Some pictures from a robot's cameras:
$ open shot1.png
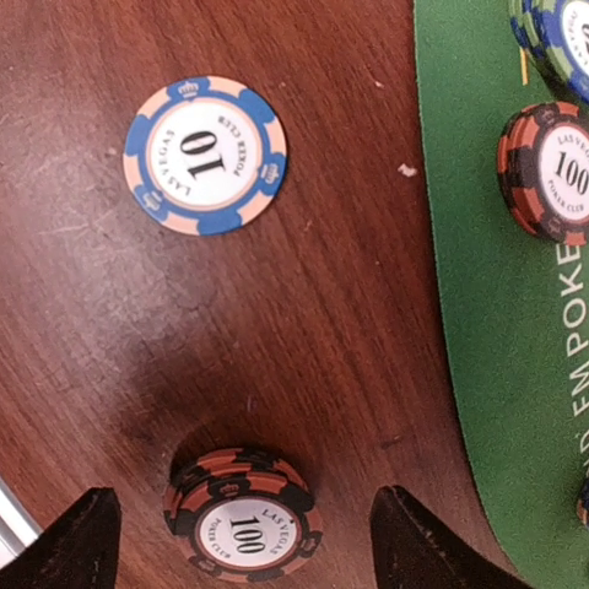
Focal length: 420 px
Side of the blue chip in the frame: left.
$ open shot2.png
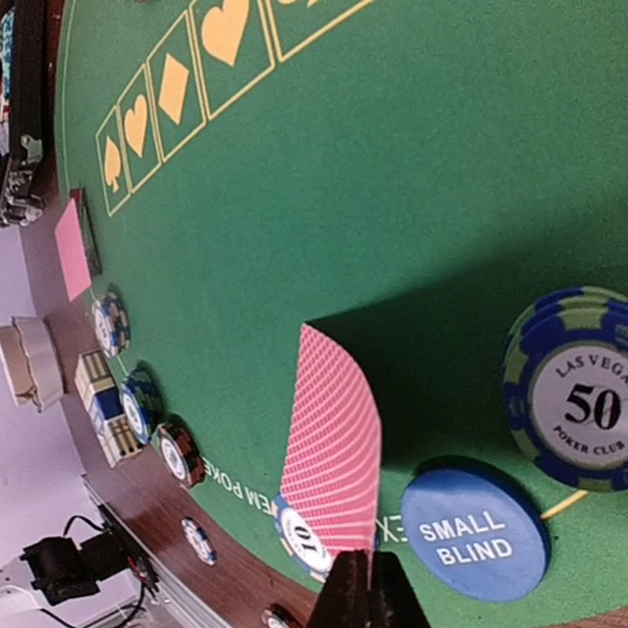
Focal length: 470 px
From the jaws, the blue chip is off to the right as seen in the photo.
